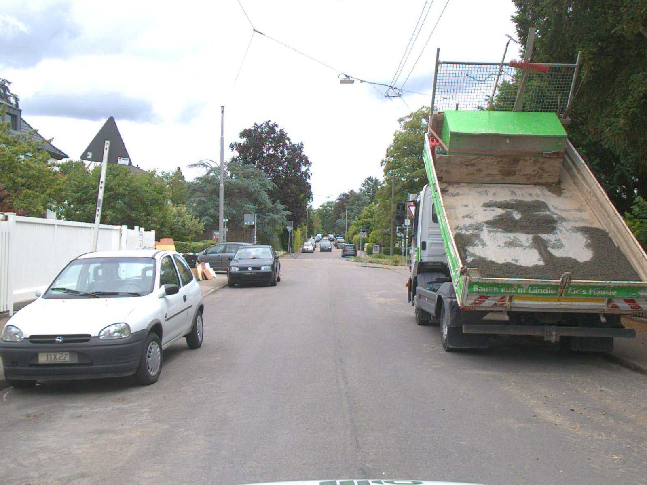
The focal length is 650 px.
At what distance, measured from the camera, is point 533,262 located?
8.71 meters

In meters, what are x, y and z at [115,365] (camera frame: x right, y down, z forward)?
(-2.12, 1.20, 6.71)

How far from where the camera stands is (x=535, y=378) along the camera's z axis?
24.5 feet

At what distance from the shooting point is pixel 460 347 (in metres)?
8.95

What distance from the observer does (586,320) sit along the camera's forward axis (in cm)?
832

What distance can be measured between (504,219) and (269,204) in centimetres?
6665

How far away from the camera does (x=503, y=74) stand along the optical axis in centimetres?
1056

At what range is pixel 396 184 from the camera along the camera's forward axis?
7613cm

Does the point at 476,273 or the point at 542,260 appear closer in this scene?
the point at 476,273

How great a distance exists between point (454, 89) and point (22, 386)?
7591mm

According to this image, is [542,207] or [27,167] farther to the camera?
[27,167]

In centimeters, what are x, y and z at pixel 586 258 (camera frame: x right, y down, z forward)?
(359, 21, 886)

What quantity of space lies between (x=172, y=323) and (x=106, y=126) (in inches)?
168

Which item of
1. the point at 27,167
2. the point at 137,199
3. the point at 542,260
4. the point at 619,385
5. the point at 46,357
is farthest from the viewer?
the point at 27,167

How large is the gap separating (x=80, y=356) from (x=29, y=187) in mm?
20160

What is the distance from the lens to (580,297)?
7.90 metres

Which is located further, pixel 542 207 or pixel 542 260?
pixel 542 207

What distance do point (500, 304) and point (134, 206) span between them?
16.3 meters

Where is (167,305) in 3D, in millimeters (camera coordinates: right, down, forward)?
(-1871, 718, 7870)

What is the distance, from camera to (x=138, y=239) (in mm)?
19482

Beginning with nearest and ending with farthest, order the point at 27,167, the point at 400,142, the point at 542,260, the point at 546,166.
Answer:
the point at 542,260 → the point at 546,166 → the point at 27,167 → the point at 400,142

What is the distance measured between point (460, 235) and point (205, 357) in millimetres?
3894

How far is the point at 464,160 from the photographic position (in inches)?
407
